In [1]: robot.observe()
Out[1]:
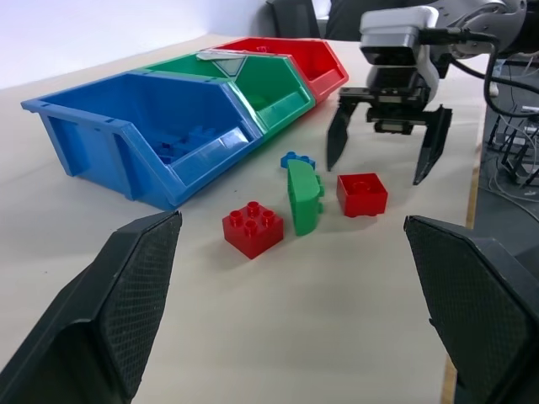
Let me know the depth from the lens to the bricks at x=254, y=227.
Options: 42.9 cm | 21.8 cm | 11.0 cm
21.8 cm
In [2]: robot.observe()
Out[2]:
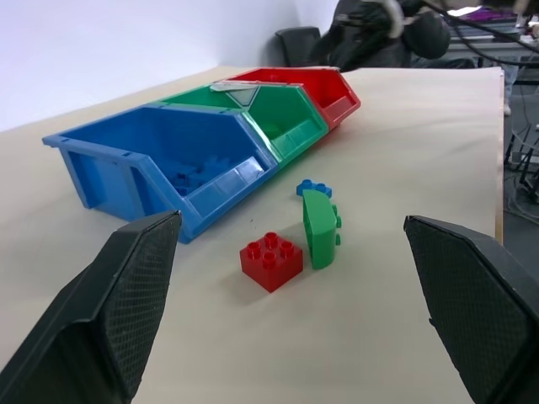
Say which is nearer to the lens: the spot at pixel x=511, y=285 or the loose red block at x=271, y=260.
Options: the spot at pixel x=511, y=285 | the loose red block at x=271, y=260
the spot at pixel x=511, y=285
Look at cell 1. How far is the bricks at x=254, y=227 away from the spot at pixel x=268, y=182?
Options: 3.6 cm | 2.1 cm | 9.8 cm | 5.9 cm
9.8 cm
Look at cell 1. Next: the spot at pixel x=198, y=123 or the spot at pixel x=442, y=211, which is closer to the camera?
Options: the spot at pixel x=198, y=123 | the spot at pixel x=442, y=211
the spot at pixel x=442, y=211
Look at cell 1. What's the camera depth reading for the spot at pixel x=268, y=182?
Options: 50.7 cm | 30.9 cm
30.9 cm
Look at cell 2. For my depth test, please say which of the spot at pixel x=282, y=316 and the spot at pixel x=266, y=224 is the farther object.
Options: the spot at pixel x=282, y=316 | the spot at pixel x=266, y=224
the spot at pixel x=266, y=224
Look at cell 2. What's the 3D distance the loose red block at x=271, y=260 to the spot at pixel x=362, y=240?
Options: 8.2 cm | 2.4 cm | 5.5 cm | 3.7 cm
8.2 cm
